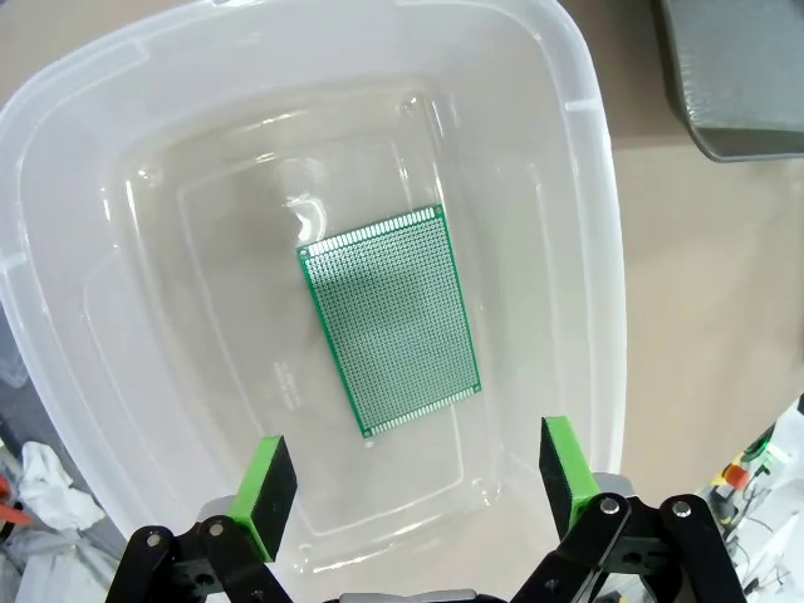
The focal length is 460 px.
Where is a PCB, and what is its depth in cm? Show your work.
Position in the image: (390, 320)
Edges: (329, 344), (461, 299)
Size in the image = sqrt((461 - 329)^2 + (344 - 299)^2) = 139 px
Actual size ≈ 8.0 cm
Depth = focal length * actual size / size in the image = 460 * 8.0 / 139 = 26.5 cm
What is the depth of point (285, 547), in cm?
28.0
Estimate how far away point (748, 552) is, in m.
0.821
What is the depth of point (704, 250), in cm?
32.7
